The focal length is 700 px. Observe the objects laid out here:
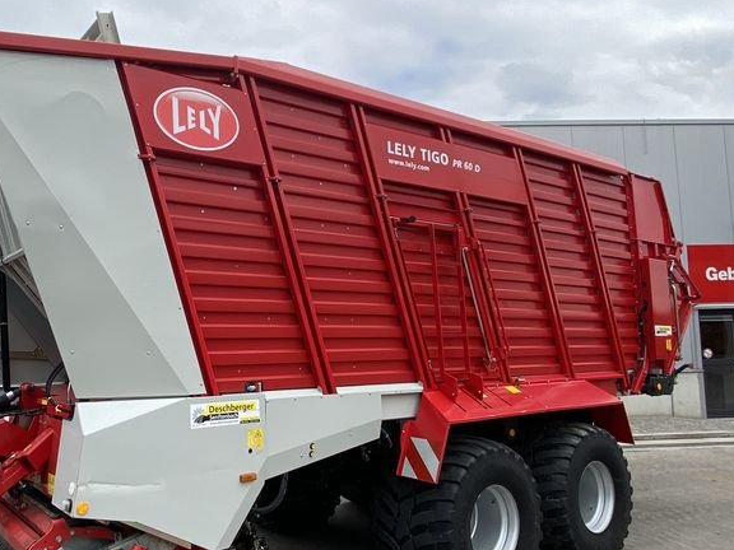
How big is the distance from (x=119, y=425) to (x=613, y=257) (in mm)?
4602

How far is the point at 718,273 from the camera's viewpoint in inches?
597

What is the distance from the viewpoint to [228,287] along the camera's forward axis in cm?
336

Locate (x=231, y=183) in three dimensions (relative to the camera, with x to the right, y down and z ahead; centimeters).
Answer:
(-69, -46, 345)

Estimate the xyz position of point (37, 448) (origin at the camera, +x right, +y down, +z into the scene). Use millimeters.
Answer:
(-1532, 812, 3014)

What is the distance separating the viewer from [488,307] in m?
4.76

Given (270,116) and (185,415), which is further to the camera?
(270,116)

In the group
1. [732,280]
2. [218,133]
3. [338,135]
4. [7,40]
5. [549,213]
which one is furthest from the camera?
[732,280]

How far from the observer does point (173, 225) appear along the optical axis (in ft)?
10.3

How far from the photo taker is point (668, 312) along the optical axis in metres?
6.85

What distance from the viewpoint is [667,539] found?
626cm

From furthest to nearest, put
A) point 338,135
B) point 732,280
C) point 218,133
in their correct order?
point 732,280 > point 338,135 > point 218,133

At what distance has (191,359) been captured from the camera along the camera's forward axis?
313 cm

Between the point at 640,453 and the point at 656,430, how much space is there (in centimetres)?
217

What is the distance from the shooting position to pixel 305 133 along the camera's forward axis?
3851 mm

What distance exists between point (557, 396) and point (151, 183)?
3.25 m

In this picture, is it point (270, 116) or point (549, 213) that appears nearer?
point (270, 116)

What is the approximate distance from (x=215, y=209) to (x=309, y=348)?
34.7 inches

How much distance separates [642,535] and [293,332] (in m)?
4.13

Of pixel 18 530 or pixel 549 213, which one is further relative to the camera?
pixel 549 213

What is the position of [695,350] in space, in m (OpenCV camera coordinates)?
(5.77, 1.39, 14.65)

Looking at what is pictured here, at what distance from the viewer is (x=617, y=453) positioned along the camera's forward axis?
5648 mm

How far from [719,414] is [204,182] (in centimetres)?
1406
